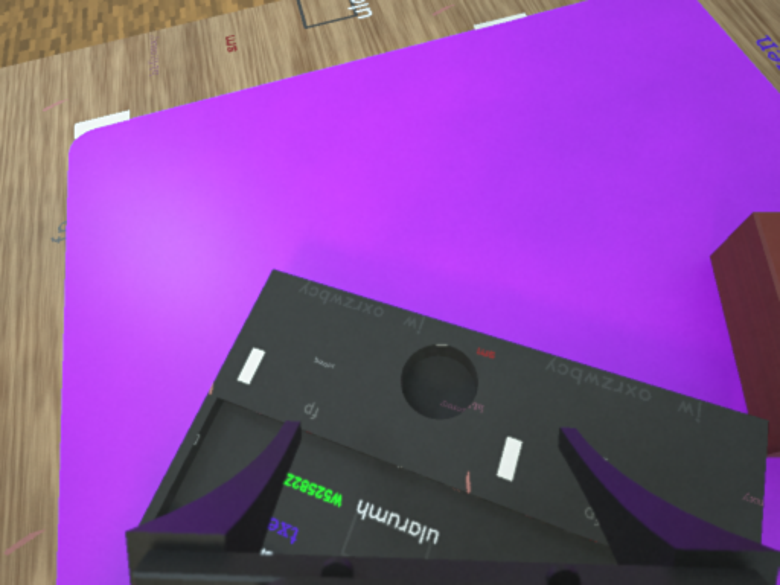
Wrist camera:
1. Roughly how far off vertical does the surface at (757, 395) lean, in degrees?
0
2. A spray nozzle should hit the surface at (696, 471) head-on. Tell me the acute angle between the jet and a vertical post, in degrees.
0
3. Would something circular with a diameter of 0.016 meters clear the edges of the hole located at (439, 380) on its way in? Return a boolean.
True
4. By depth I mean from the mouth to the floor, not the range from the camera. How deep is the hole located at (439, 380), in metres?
0.015
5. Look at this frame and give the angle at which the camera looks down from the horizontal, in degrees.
64
